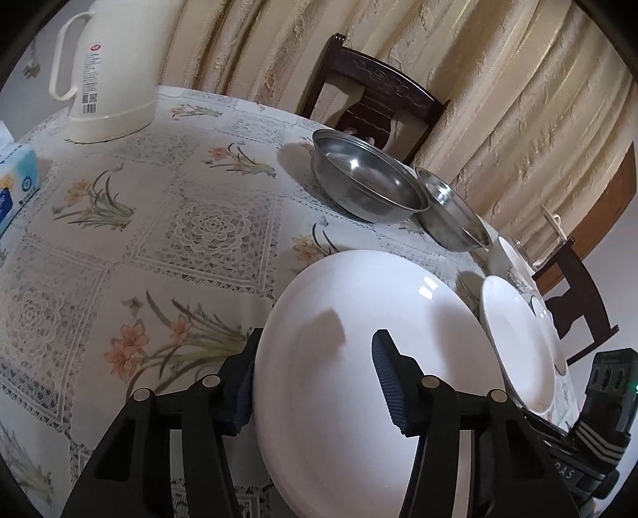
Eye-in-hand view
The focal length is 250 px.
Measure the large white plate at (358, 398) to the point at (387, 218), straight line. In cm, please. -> 16.8
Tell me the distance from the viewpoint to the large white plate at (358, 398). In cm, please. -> 12.4
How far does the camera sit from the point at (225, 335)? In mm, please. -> 123
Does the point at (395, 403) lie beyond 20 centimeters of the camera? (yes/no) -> No
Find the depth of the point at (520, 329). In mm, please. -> 286
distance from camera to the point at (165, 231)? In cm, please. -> 14.2
